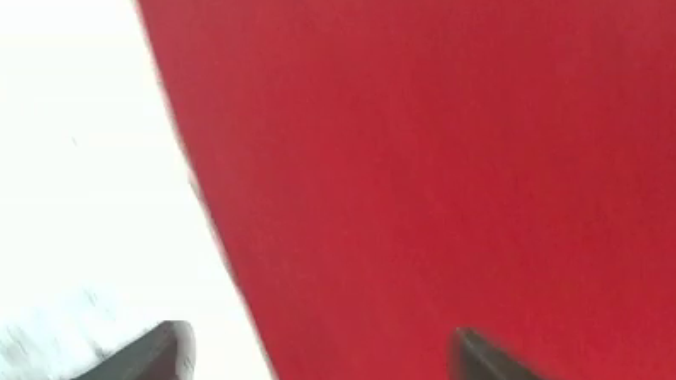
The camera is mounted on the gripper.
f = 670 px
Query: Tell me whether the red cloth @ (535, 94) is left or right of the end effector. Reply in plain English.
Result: With the gripper as reference, the red cloth @ (535, 94) sits to the right.
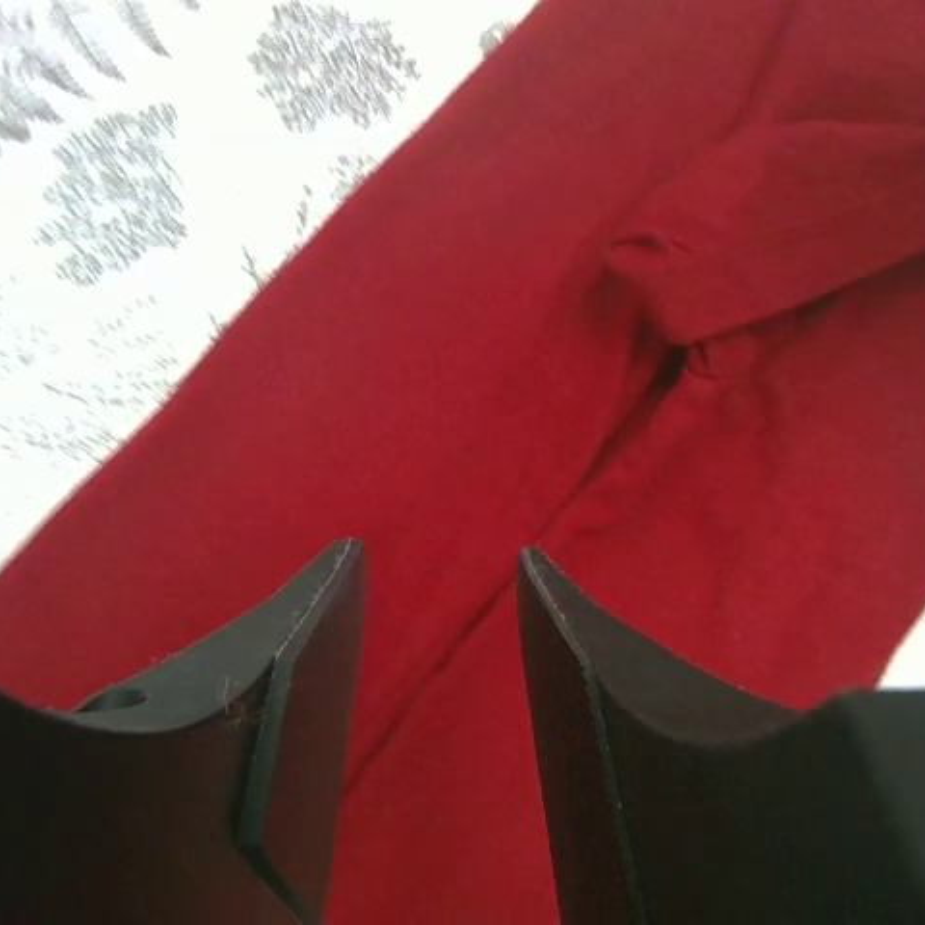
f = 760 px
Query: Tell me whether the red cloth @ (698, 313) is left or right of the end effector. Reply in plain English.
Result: With the gripper as reference, the red cloth @ (698, 313) sits to the right.
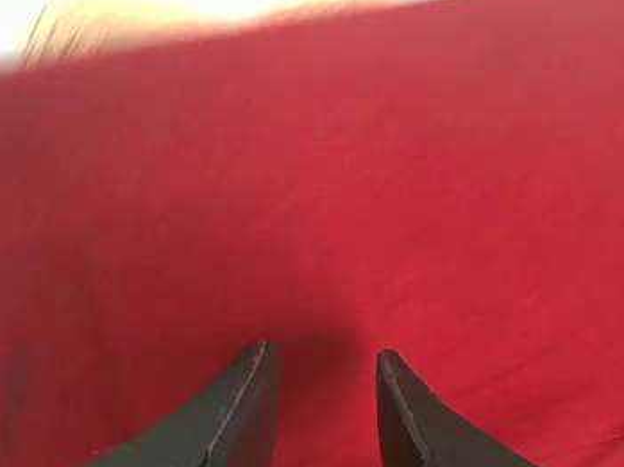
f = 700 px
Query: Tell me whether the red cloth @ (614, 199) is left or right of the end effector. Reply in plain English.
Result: With the gripper as reference, the red cloth @ (614, 199) sits to the right.
